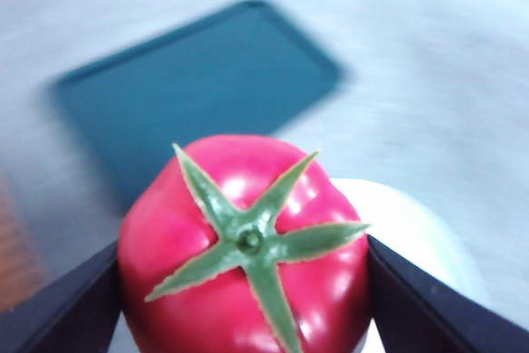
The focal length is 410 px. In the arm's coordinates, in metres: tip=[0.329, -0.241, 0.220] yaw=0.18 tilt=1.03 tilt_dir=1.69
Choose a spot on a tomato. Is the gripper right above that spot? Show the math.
Tomato: pixel (244, 295)
Going straight down, the gripper lands at: (249, 248)
Gap right in the picture ≈ -0.003 m
Gap up in the picture ≈ -0.018 m
Picture right, in the arm's axes = (cos(yaw), sin(yaw)) = (cos(0.18), sin(0.18)) = (0.984, 0.179)
Picture up, in the arm's axes = (-sin(yaw), cos(yaw)) = (-0.179, 0.984)
Move = gap right × picture right + gap up × picture up = -0.003 × (0.984, 0.179) + (-0.018) × (-0.179, 0.984) = (0.000, -0.018) m
Goal = tip + move = (0.329, -0.241) + (0.000, -0.018) = (0.329, -0.259) m
Length of the move = √(0.000² + (-0.018)²) = 0.018 m
Lined up (within 0.02 m)? 0.018 < 0.02, so yes
